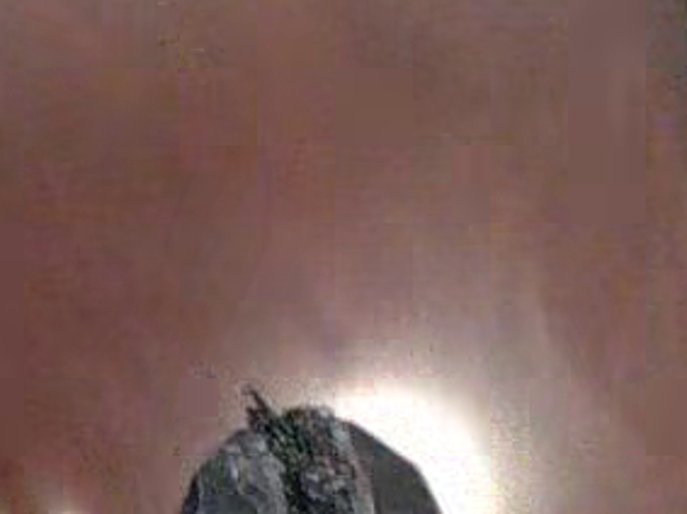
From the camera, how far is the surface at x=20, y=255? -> The camera sees the surface at x=20, y=255 at a depth of 18.8 cm.
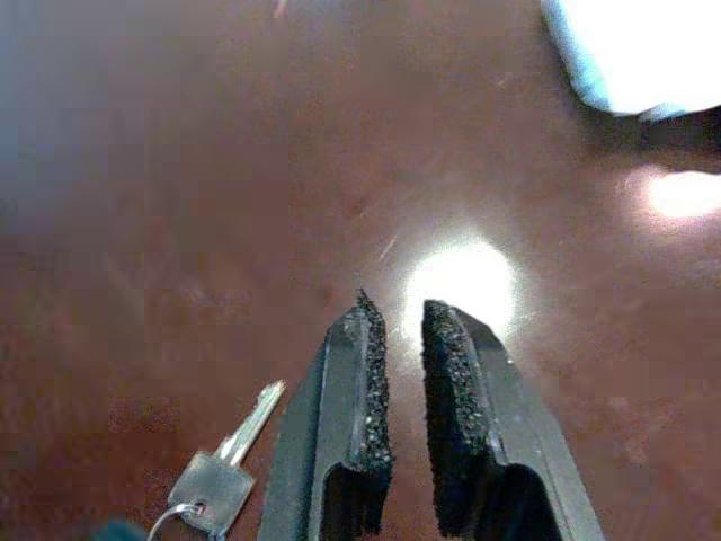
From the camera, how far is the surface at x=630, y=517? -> The camera sees the surface at x=630, y=517 at a depth of 13.2 cm.
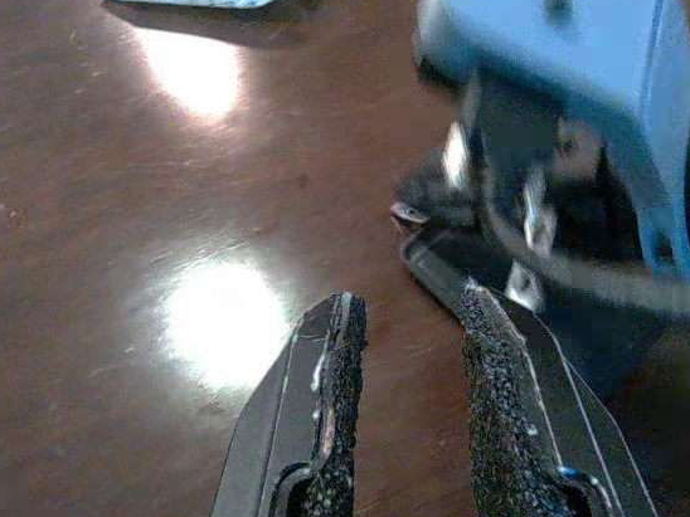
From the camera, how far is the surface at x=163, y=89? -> The camera sees the surface at x=163, y=89 at a depth of 32.9 cm.
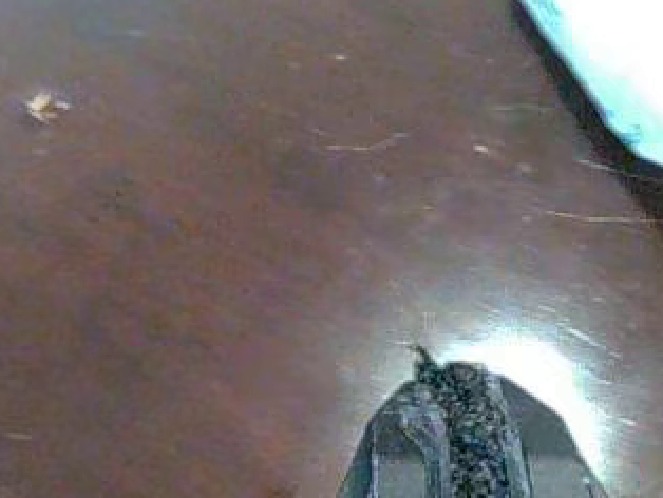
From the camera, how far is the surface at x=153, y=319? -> The camera sees the surface at x=153, y=319 at a depth of 22.9 cm.
